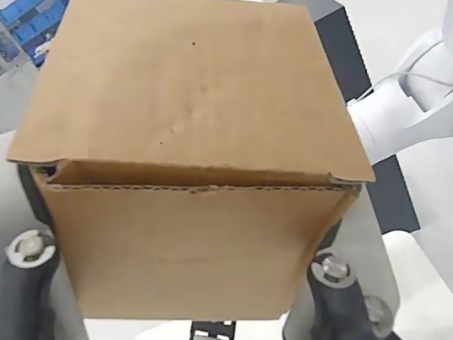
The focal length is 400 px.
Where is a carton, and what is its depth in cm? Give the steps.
Pixel: (190, 143)
Opposite edges: (9, 150), (369, 164)
Apparent size = sqrt((369 - 9)^2 + (164 - 150)^2) = 360 px
True size ≈ 8.4 cm
Distance from the camera = focal length * true size / apparent size = 400 * 8.4 / 360 = 9.3 cm
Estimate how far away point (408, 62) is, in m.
0.478
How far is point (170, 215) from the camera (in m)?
0.101
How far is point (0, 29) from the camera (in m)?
6.393
